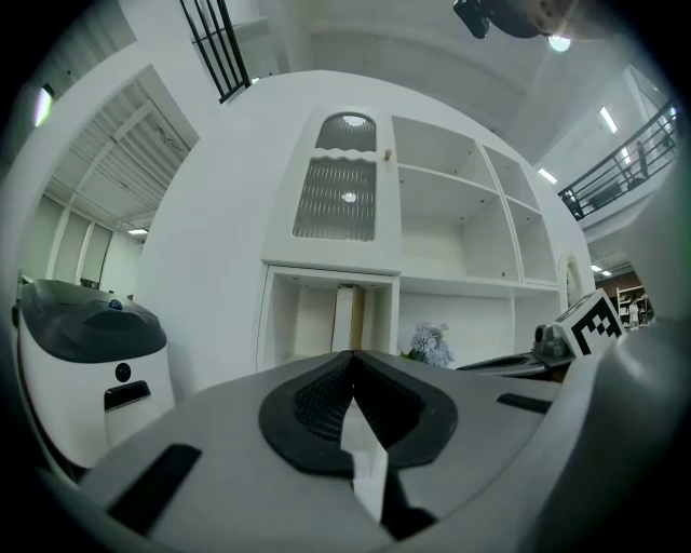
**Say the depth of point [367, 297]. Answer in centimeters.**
I'd estimate 52.3 cm.

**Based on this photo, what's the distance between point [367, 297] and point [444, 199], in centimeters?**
Just about 44.3 cm.

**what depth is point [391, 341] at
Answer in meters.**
About 0.306 m.

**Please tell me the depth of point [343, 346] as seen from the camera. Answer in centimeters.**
Its depth is about 34.5 cm.

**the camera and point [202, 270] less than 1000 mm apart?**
yes

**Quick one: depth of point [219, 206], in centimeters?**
62.8 cm or so.

